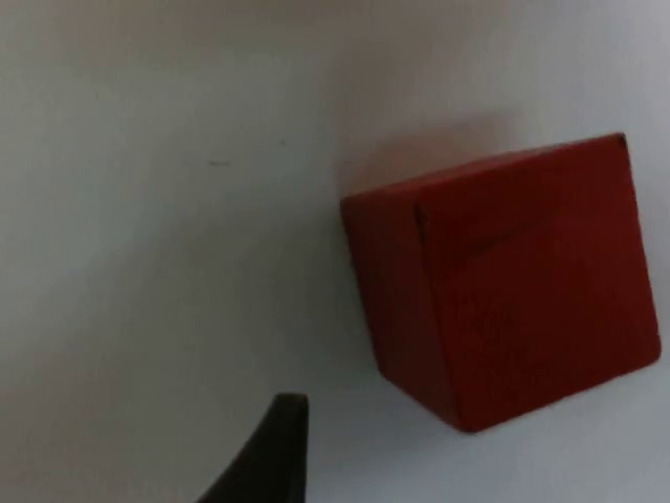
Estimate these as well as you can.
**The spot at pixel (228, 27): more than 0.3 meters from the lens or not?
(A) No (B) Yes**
(A)

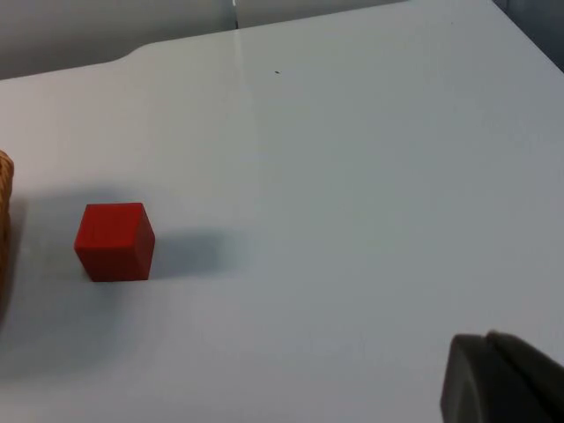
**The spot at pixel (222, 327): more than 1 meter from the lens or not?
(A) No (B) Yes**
(A)

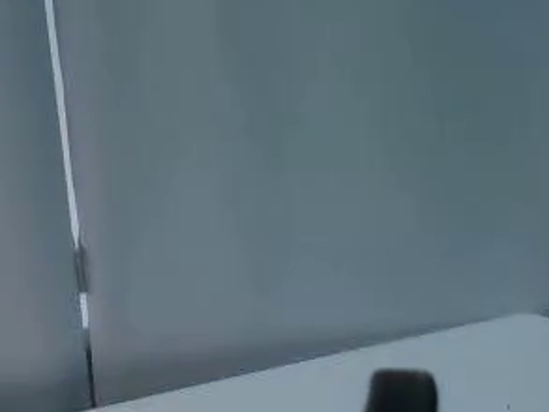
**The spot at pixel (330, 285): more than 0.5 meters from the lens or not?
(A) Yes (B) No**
(A)

